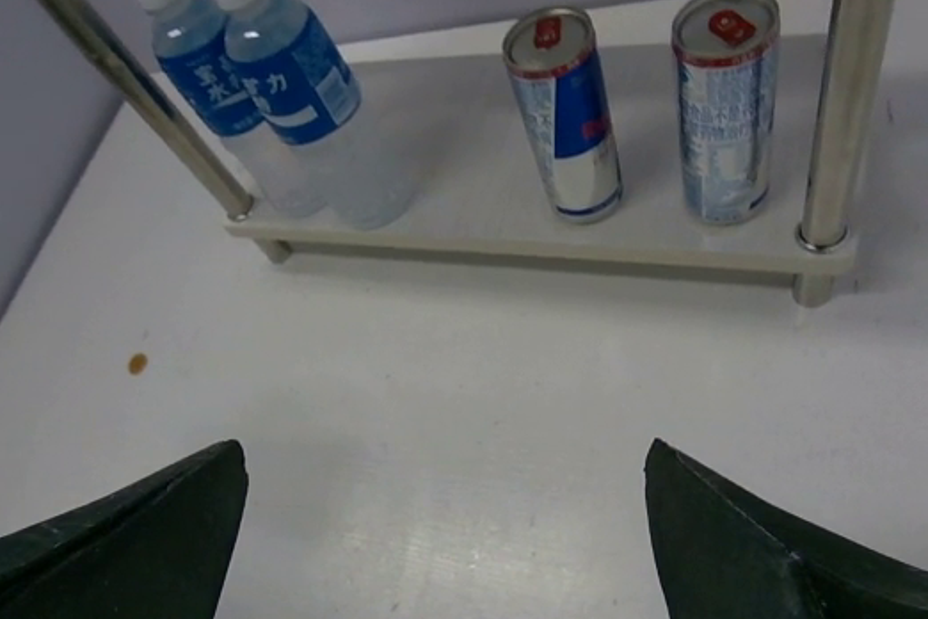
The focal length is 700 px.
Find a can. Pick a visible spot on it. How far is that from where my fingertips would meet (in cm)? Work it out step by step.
Where the fingertips would meet: pixel (441, 462), depth ≈ 14.9 cm
Can: pixel (552, 59), depth ≈ 37.5 cm
Ahead = object depth - fingertip depth = 37.5 - 14.9 = 22.6 cm
Right of the fingertips ≈ 5.2 cm
Down from the fingertips ≈ -18.9 cm
Total distance = √(ahead² + right² + down²) = √(22.6² + 5.2² + (-18.9)²) = 29.9 cm
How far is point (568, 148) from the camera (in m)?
0.423
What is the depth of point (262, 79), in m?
0.426
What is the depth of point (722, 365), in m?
0.473
